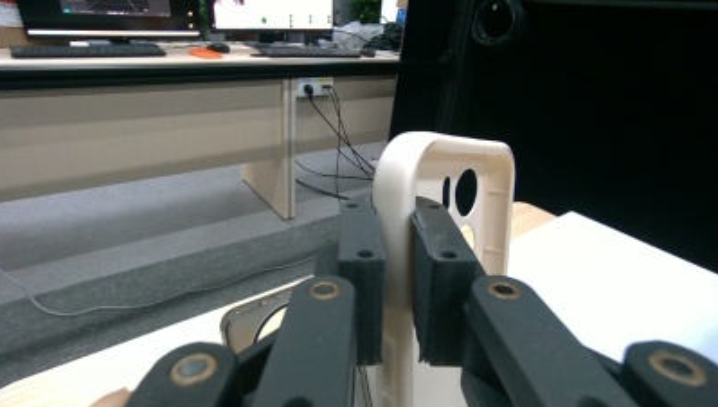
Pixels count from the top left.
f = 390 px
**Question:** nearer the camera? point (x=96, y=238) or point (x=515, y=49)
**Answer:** point (x=515, y=49)

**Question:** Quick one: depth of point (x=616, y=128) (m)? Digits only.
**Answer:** 1.09

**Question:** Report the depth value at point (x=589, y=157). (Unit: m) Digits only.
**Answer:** 1.17

